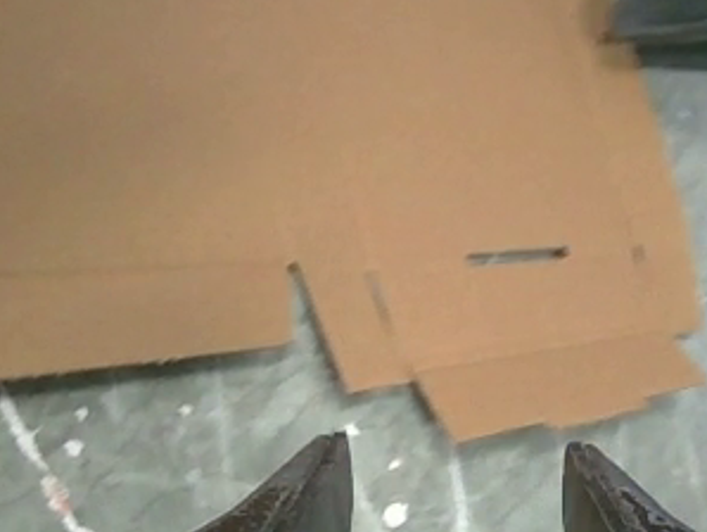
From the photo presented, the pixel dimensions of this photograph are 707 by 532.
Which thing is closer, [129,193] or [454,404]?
[129,193]

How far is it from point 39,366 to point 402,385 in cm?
11.1

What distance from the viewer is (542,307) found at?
0.341m

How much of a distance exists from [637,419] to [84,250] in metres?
0.216

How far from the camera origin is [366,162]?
1.042ft

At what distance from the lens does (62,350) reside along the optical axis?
0.788 feet

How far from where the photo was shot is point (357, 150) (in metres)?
0.316

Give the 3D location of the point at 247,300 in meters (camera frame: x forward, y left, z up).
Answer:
(0.274, 0.030, -0.010)

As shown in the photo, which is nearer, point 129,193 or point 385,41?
point 129,193

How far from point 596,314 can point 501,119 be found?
8.4 centimetres

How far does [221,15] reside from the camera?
30.4cm

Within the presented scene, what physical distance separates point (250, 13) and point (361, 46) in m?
0.043

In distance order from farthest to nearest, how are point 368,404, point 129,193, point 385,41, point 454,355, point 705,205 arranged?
point 705,205 > point 385,41 > point 454,355 > point 368,404 > point 129,193

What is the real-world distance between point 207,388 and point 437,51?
6.57 inches

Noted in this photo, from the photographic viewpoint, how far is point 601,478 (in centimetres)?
11.6

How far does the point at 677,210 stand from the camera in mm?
414

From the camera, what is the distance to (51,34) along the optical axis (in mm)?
269

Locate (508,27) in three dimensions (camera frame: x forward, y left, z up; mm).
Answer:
(385, -64, 97)

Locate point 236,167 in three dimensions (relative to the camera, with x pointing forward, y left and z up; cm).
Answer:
(28.7, 3.4, 2.9)

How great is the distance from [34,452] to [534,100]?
24.0 cm

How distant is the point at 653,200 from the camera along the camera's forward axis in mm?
404

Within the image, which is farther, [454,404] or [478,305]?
[478,305]

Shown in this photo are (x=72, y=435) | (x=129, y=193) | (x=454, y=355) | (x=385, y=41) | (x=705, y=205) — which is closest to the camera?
(x=72, y=435)
